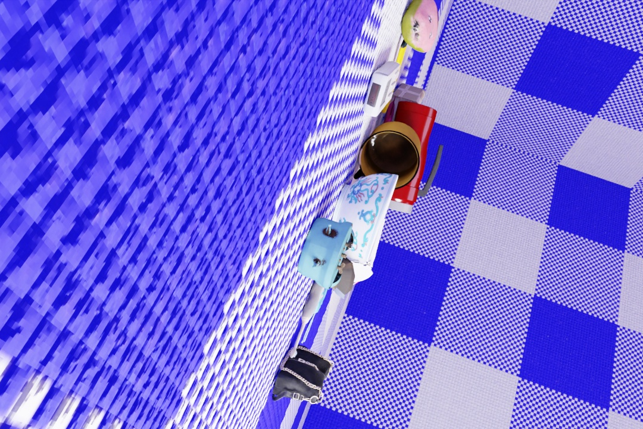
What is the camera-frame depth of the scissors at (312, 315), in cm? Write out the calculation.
Edges: (321, 286), (303, 344)
True size across the view ≈ 12.2 cm
Apparent size = √((321 - 303)² + (344 - 286)²) = 61 px
Focal length ≈ 550 px
Depth = focal length × true size / apparent size = 550 × 12.2 / 61 = 110.0 cm
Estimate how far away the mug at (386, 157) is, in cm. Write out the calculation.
Edges: (396, 121), (396, 188)
True size across the view ≈ 11.7 cm
Apparent size = 188 - 121 = 67 px
Depth = focal length × true size / apparent size = 550 × 11.7 / 67 = 96.0 cm
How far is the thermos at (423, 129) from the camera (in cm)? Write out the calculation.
Edges: (413, 101), (409, 213)
True size across the view ≈ 21.1 cm
Apparent size = √((413 - 409)² + (213 - 101)²) = 112 px
Depth = focal length × true size / apparent size = 550 × 21.1 / 112 = 103.6 cm
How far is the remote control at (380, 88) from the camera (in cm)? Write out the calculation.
Edges: (391, 61), (371, 116)
True size across the view ≈ 8.4 cm
Apparent size = √((391 - 371)² + (116 - 61)²) = 59 px
Depth = focal length × true size / apparent size = 550 × 8.4 / 59 = 78.3 cm
